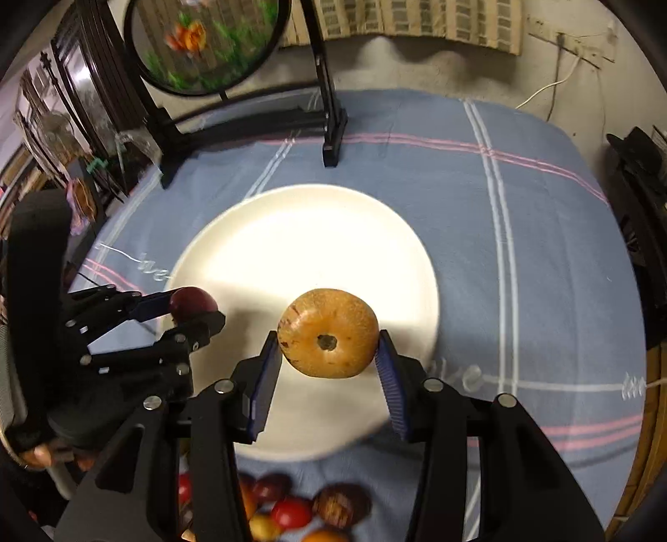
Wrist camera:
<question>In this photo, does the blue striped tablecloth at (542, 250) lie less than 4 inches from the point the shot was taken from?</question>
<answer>Nope</answer>
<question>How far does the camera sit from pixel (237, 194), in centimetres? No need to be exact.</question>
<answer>I'd say 33 centimetres.</answer>
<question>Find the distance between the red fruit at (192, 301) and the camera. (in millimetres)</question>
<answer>The red fruit at (192, 301) sits about 161 millimetres away.</answer>
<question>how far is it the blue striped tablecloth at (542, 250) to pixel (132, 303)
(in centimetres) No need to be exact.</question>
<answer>That's roughly 36 centimetres.</answer>
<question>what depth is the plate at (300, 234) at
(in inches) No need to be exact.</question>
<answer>Approximately 10 inches.</answer>
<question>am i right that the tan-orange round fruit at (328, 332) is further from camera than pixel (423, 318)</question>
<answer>Nope</answer>
